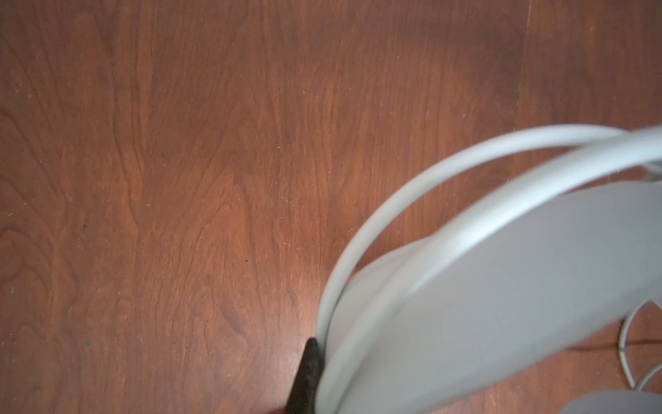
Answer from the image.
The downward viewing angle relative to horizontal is 85 deg.
